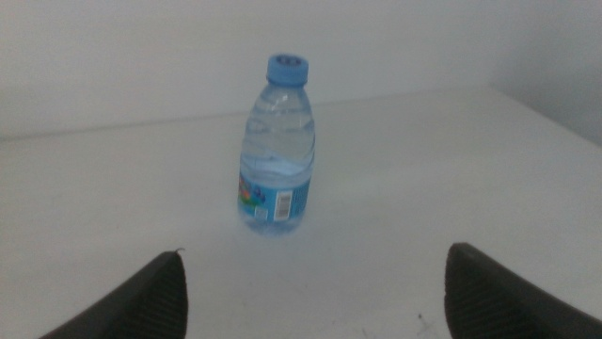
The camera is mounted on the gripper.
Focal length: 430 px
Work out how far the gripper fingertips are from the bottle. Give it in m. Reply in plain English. Distance is 0.22m.
